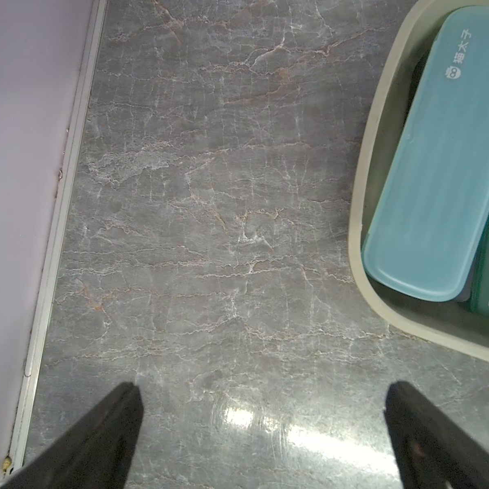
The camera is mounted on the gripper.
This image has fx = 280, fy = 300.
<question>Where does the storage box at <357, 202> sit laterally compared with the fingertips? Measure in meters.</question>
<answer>0.075 m right</answer>
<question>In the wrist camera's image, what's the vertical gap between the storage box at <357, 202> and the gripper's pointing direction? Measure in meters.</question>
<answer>0.019 m up</answer>
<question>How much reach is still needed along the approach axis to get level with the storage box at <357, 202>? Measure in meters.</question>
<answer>around 0.133 m</answer>
